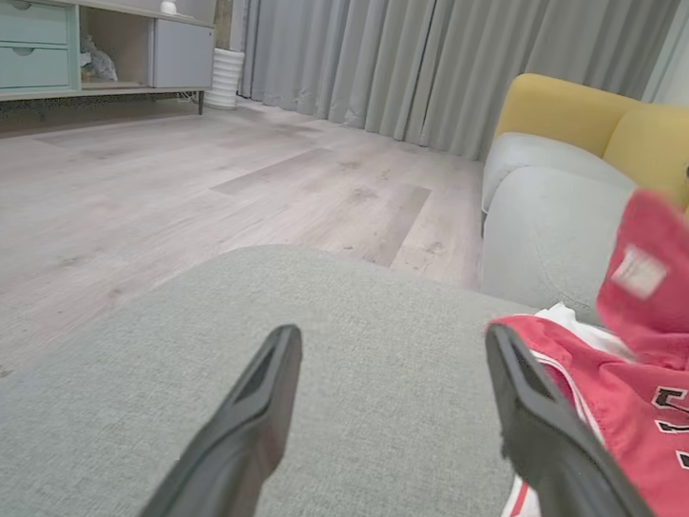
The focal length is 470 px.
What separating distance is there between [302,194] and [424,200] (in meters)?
0.61

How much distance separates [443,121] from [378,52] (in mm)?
679

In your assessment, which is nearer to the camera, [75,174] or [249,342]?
[249,342]

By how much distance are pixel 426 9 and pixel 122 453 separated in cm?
370.0

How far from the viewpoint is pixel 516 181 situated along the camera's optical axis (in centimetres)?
136.2

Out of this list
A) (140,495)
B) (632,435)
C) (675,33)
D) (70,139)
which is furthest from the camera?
(675,33)

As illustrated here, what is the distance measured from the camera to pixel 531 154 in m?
1.81

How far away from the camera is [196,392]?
268 mm

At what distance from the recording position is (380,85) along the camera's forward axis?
3.61 m

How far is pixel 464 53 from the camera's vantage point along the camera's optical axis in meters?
3.39

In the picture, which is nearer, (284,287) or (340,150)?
(284,287)

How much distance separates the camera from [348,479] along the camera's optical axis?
0.22 m

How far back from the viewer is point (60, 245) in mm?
1175

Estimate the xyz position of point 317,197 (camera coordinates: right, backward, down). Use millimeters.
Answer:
(-100, -1908, -241)

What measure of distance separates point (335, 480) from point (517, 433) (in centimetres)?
16.3

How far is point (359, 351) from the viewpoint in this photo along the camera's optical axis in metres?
0.32

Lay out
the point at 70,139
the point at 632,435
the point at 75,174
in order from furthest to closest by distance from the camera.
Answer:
the point at 70,139
the point at 75,174
the point at 632,435

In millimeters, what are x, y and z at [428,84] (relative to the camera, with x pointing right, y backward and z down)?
(627, -3519, -1285)

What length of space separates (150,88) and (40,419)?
2495mm

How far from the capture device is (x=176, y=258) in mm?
1214

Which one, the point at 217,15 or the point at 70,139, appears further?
the point at 217,15

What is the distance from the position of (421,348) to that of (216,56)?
3077mm

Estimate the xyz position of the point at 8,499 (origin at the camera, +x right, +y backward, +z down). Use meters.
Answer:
(-0.144, -0.199, 0.103)
